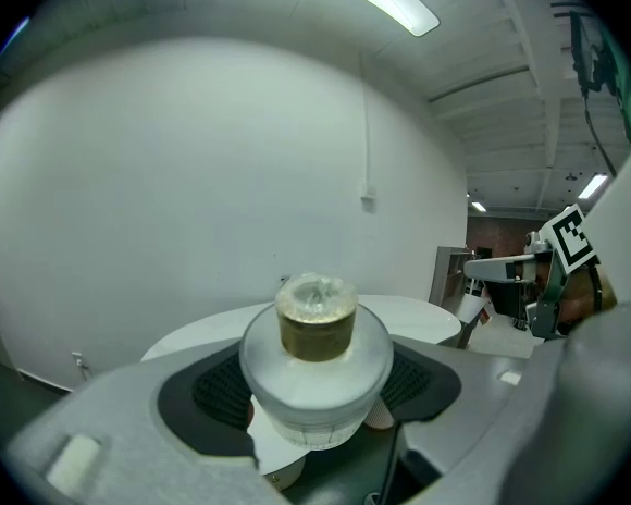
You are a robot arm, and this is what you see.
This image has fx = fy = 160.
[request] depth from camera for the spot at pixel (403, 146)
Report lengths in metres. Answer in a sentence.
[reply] Looking through the camera, the spot at pixel (403, 146) is about 1.044 m away.
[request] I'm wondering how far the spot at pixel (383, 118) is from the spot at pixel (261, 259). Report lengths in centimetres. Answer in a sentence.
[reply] The straight-line distance between the spot at pixel (261, 259) and the spot at pixel (383, 118) is 124.8 cm.
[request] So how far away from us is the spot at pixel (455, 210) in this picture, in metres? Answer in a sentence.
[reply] Looking through the camera, the spot at pixel (455, 210) is about 1.580 m away.
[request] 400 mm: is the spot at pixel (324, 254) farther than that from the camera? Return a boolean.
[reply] True
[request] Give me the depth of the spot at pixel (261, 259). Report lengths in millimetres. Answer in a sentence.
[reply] The range from the camera to the spot at pixel (261, 259) is 699 mm.
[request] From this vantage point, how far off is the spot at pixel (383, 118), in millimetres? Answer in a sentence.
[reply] Along the camera's viewing axis, the spot at pixel (383, 118) is 936 mm out.
